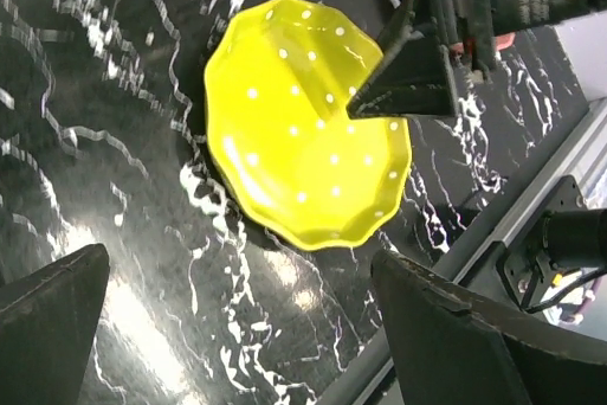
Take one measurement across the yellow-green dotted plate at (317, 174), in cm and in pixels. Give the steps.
True span ≈ 19.3 cm
Edges: (259, 5), (347, 245)
Span in pixels = √((347 - 259)² + (245 - 5)²) = 256 px
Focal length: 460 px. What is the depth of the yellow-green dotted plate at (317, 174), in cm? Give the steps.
Depth = focal length · true span / span in pixels = 460 · 19.3 / 256 = 34.7 cm
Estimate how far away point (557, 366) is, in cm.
6.3
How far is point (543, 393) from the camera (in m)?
0.07
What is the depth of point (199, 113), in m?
0.33
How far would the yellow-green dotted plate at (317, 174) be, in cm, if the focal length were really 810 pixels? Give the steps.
Depth = focal length · true span / span in pixels = 810 · 19.3 / 256 = 61.1 cm
